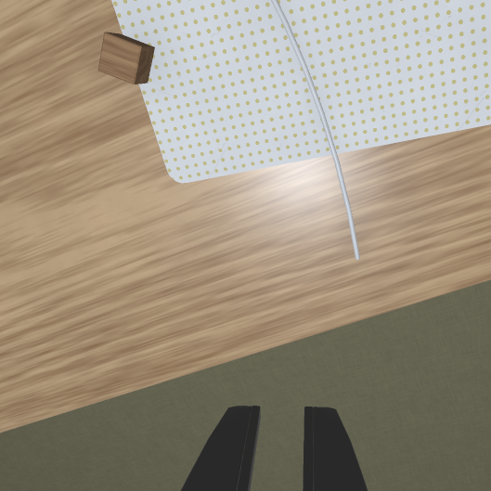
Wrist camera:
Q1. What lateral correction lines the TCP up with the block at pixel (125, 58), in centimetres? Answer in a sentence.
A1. Relative to the jaws, the side-to-side position of the block at pixel (125, 58) is 13.0 cm left.

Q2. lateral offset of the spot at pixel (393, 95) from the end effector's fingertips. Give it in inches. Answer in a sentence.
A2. Centering the tool tip on the spot at pixel (393, 95) calls for a sideways translation of 2.9 in right.

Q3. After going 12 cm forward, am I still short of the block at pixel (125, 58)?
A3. Yes.

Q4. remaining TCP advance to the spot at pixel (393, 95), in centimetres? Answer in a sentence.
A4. Along the tool axis, the spot at pixel (393, 95) sits beyond the tool tip by 28.6 cm.

